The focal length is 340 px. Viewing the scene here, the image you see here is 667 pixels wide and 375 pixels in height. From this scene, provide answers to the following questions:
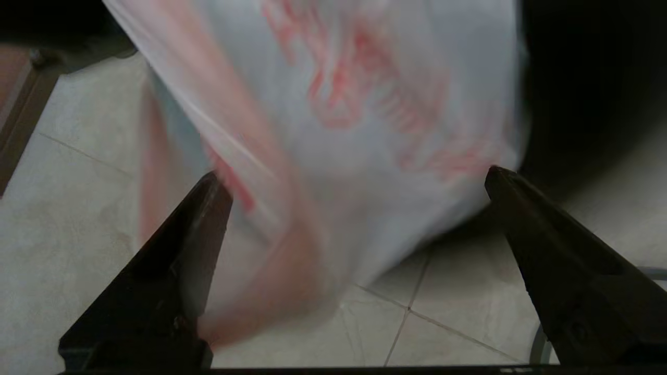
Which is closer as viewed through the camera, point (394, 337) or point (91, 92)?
point (394, 337)

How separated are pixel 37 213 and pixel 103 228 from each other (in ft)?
0.40

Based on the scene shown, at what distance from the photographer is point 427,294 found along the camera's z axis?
392 mm

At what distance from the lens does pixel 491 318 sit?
0.38m

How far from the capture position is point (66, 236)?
48.8 cm

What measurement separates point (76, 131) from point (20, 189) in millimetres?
127

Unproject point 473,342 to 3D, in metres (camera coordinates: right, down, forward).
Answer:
(0.157, 0.173, 0.377)

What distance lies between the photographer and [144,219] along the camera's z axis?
46.8 centimetres

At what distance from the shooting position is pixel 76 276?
477mm

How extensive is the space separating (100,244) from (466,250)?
1.617 ft

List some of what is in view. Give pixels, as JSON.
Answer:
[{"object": "new bag", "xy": [365, 120]}, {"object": "bin", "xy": [589, 89]}]

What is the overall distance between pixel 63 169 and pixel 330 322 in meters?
0.46

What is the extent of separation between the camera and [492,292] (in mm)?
381

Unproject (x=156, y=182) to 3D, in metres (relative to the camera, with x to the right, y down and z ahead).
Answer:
(-0.251, -0.010, 0.472)

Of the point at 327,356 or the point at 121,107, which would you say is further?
the point at 121,107

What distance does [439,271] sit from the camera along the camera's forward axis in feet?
1.29

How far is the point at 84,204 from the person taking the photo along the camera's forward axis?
489 millimetres
